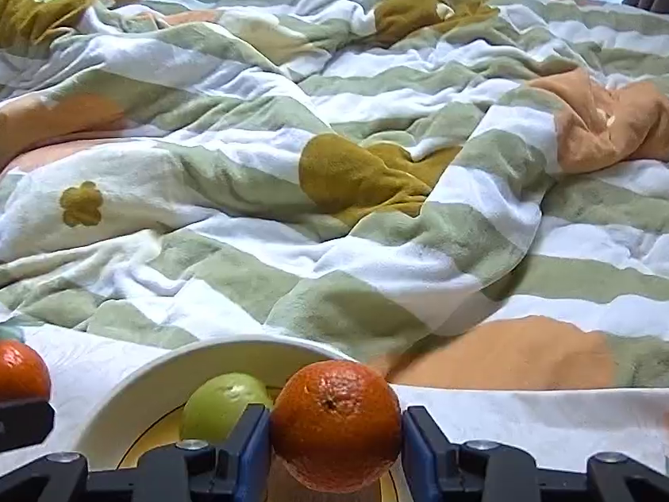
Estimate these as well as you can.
[request] Does the orange near (x=334, y=415) measure wider than 5cm across? (Y/N)
[reply] N
